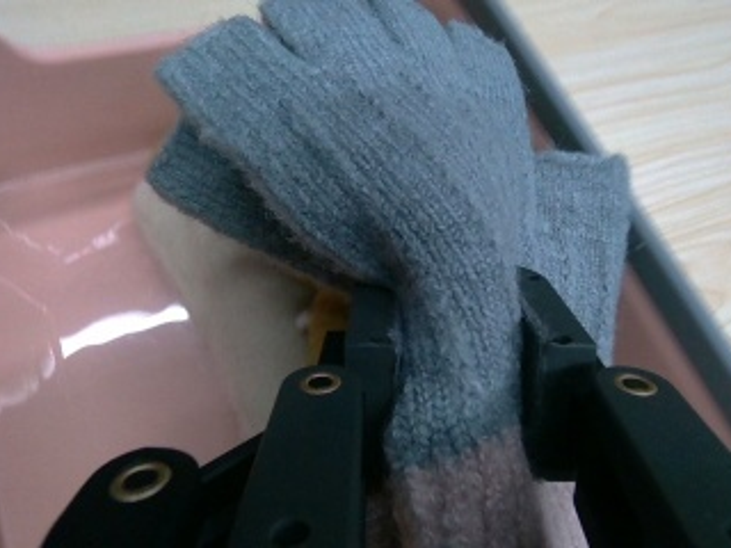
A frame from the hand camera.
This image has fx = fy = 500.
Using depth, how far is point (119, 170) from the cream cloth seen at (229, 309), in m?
Somewhere around 0.071 metres.

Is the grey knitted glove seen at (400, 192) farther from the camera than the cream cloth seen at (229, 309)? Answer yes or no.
No

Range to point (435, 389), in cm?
8.3 centimetres, roughly.

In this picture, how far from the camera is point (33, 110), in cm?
Looks like 16.7 centimetres.

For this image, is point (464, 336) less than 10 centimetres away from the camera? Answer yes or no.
Yes

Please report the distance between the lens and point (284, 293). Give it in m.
I'd say 0.193 metres.

